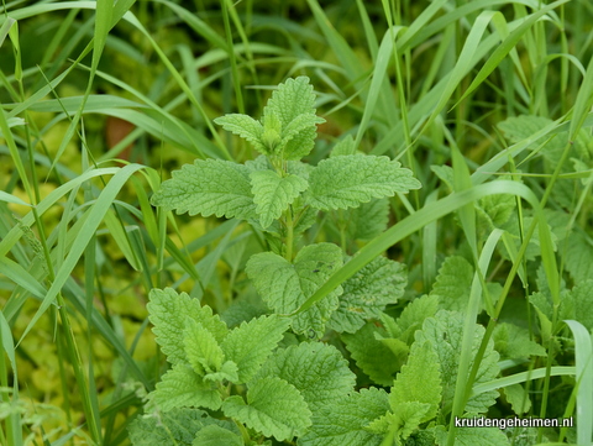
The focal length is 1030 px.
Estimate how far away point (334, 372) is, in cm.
55.4
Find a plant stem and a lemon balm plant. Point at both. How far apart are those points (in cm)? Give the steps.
Plant stem: at (289, 234), depth ≈ 58.5 cm
Lemon balm plant: at (284, 282), depth ≈ 55.8 cm
Gap across the image ≈ 2.6 cm
Depth gap = 58.5 − 55.8 = 2.7 cm
Total distance = √(gap across the image² + depth gap²) = √(2.6² + 2.7²) = 3.7 cm
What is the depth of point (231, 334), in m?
0.54
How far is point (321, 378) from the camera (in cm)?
55.4
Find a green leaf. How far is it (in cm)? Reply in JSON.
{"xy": [357, 180], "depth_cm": 55.8}
